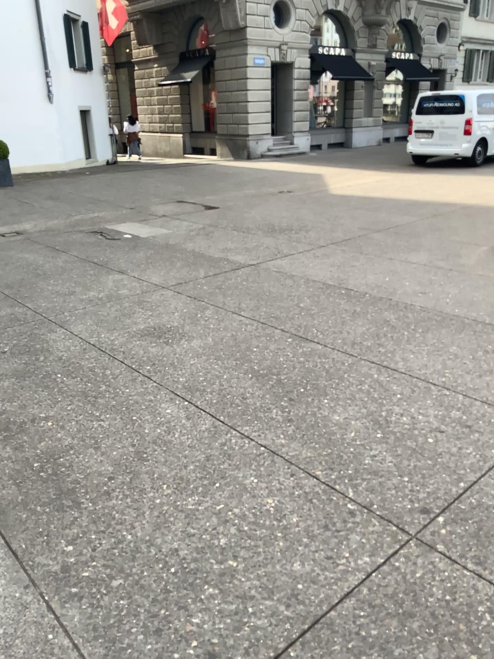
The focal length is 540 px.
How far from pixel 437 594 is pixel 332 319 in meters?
2.46

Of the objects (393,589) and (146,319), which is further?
(146,319)

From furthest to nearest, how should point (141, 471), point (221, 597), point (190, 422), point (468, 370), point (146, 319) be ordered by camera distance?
1. point (146, 319)
2. point (468, 370)
3. point (190, 422)
4. point (141, 471)
5. point (221, 597)

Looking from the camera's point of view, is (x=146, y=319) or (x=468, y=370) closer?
(x=468, y=370)

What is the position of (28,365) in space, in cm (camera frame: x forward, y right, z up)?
(346, -139, -28)

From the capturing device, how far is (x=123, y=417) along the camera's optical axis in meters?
2.83

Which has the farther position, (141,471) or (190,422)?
(190,422)

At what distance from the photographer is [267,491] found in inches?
88.0

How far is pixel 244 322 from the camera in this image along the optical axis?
4.03m

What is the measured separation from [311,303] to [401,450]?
203 centimetres

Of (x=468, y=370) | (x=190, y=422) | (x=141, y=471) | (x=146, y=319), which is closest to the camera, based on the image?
(x=141, y=471)

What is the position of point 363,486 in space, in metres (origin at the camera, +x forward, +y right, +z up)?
(2.25, 0.48, -0.68)

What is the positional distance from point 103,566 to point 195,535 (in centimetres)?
34

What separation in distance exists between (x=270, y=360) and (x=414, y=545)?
64.4 inches

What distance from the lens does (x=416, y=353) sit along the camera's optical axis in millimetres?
3432

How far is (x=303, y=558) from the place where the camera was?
6.22 ft

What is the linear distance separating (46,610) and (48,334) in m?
2.48

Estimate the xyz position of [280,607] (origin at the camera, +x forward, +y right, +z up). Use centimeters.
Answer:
(172, 11, -90)

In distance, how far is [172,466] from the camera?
2428 mm

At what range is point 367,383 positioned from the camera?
121 inches

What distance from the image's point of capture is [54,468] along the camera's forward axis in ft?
7.99

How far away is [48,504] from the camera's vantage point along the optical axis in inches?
87.0

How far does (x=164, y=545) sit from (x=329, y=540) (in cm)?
60
